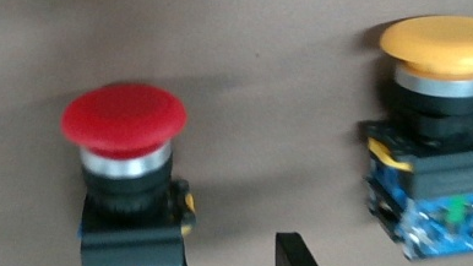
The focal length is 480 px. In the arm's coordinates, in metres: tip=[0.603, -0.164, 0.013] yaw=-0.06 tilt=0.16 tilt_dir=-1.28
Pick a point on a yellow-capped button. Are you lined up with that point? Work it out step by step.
Yellow-capped button: pixel (439, 141)
Where the gripper would land: (135, 242)
Gap right in the image ≈ 0.097 m
Gap up in the image ≈ 0.039 m
Image right, in the arm's axes = (cos(yaw), sin(yaw)) = (cos(-0.06), sin(-0.06)) = (0.998, -0.060)
Image up, in the arm's axes = (-sin(yaw), cos(yaw)) = (0.060, 0.998)
Move = gap right × image right + gap up × image up = 0.097 × (0.998, -0.060) + 0.039 × (0.060, 0.998) = (0.099, 0.033) m
New position = tip + move = (0.603, -0.164) + (0.099, 0.033) = (0.702, -0.131) m
Length of the move = √(0.099² + 0.033²) = 0.104 m
Lined up (within 0.02 m)? 0.104 ≥ 0.02, so no
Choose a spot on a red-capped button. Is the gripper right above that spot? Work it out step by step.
Red-capped button: pixel (125, 202)
Where the gripper would land: (135, 242)
Gap right in the image ≈ -0.002 m
Gap up in the image ≈ 0.022 m
Image right, in the arm's axes = (cos(yaw), sin(yaw)) = (cos(-0.06), sin(-0.06)) = (0.998, -0.060)
Image up, in the arm's axes = (-sin(yaw), cos(yaw)) = (0.060, 0.998)
Move = gap right × image right + gap up × image up = -0.002 × (0.998, -0.060) + 0.022 × (0.060, 0.998) = (-0.001, 0.022) m
New position = tip + move = (0.603, -0.164) + (-0.001, 0.022) = (0.602, -0.142) m
Length of the move = √((-0.001)² + 0.022²) = 0.022 m
Lined up (within 0.02 m)? 0.022 ≥ 0.02, so no
